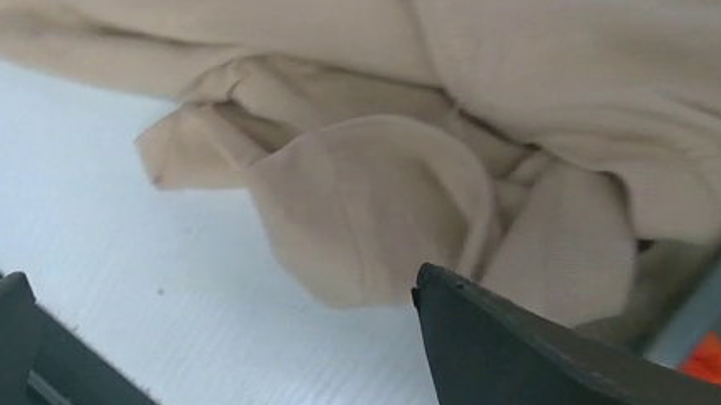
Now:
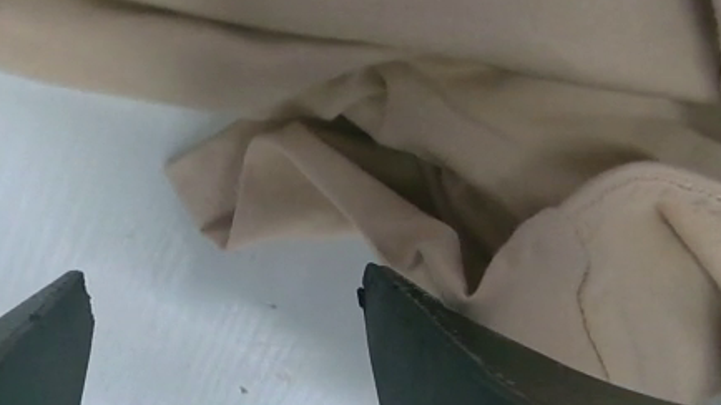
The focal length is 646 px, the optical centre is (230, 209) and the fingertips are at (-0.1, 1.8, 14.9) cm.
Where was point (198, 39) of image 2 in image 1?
[153, 49]
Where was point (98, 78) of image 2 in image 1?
[97, 75]
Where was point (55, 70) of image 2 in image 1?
[72, 69]
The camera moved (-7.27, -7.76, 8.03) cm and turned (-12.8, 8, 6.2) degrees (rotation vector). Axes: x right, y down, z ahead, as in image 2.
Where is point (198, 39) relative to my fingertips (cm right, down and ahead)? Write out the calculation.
In image 1: (153, 49)
Lens distortion: small
With the camera's turn undone = (153, 49) rotated by (12.8, -8, -6.2) degrees = (21, -108)
Shift in x = 21 - 198 = -177 px
Pixels from centre = 21 - 230 = -209 px
Depth = (focal length * move right - pixels from centre * move ahead) / shift = (646 * (-7.27) - (-209) * 8.03) / (-177) = (-4696.42 - (-1678.27)) / (-177) = -3018.15 / (-177) = 17.1 cm
Right of the camera = (x - centre x) * depth / focal length = (198 - 230) * 17.1 / 646 = -0.8 cm
Down from the camera = (y - centre y) * depth / focal length = (39 - 209) * 17.1 / 646 = -4.5 cm
Offset = (right, down, depth) - fingertips = (-0.8, -4.5, 17.1) - (-0.1, 1.8, 14.9) = (-0.7, -6.3, 2.2) cm
Between the fingers? no
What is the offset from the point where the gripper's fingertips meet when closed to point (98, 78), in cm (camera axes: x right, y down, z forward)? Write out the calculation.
In image 1: (97, 75)
Lens distortion: small
With the camera's turn undone = (97, 75) rotated by (12.8, -8, -6.2) degrees = (-39, -72)
Shift in y = -72 - 78 = -150 px
Pixels from centre = -72 - 209 = -281 px
Depth = (focal length * move down - pixels from centre * move ahead) / shift = (646 * (-7.76) - (-281) * 8.03) / (-150) = (-5012.96 - (-2256.43)) / (-150) = -2756.53 / (-150) = 18.4 cm
Right of the camera = (x - centre x) * depth / focal length = (98 - 230) * 18.4 / 646 = -3.8 cm
Down from the camera = (y - centre y) * depth / focal length = (78 - 209) * 18.4 / 646 = -3.7 cm
Offset = (right, down, depth) - fingertips = (-3.8, -3.7, 18.4) - (-0.1, 1.8, 14.9) = (-3.7, -5.5, 3.5) cm
Between the fingers? no
